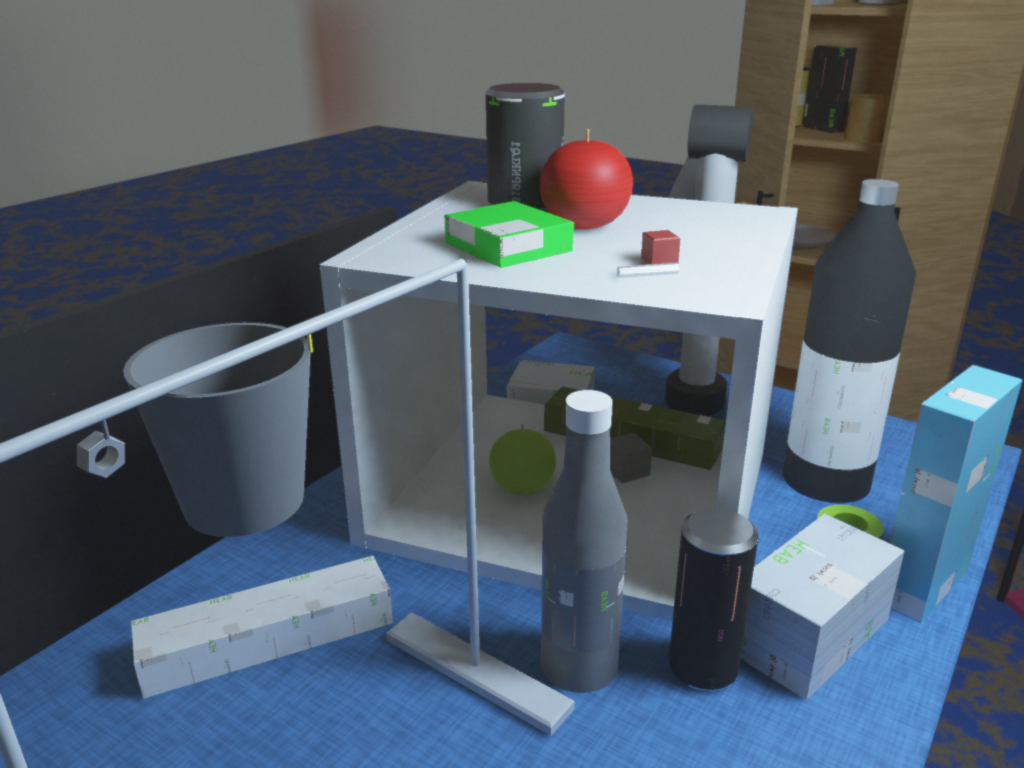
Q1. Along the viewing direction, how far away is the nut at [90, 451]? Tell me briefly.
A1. Somewhere near 35.3 cm.

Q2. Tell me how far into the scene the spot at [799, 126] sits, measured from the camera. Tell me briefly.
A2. It's 207.9 cm away.

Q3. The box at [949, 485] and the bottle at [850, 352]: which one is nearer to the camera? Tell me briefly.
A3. The box is closer to the camera.

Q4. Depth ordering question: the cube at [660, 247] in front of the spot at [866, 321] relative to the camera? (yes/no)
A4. yes

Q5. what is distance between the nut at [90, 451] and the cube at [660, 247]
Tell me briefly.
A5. Approximately 45.1 cm.

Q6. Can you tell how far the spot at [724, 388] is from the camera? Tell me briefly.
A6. Looks like 102.8 cm.

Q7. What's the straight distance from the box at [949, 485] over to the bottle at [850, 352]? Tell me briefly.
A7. It comes to 17.8 cm.

